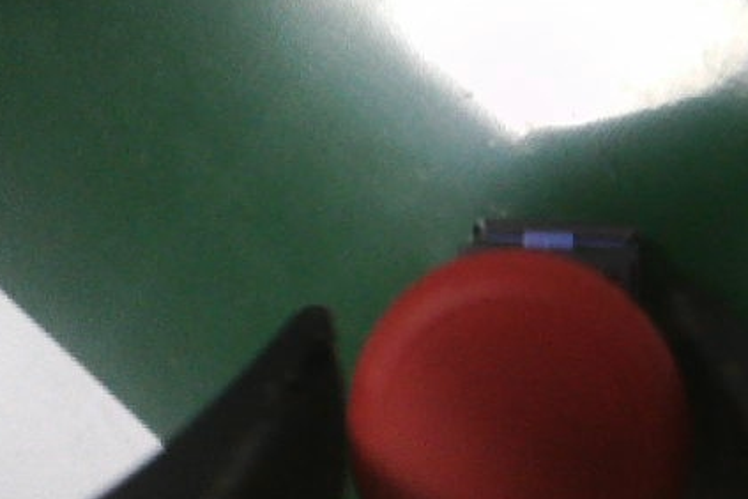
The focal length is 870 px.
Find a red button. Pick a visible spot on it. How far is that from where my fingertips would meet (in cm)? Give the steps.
Where the fingertips would meet: pixel (514, 367), depth ≈ 11.7 cm
Red button: pixel (519, 423), depth ≈ 9.7 cm
Ahead = object depth - fingertip depth = 9.7 - 11.7 = -2.0 cm
Right of the fingertips ≈ 0.0 cm
Down from the fingertips ≈ 0.1 cm
Total distance = √(ahead² + right² + down²) = √((-2.0)² + 0.0² + 0.1²) = 2.0 cm
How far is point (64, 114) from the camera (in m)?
0.18
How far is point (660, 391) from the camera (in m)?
0.10
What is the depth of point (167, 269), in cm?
18.0
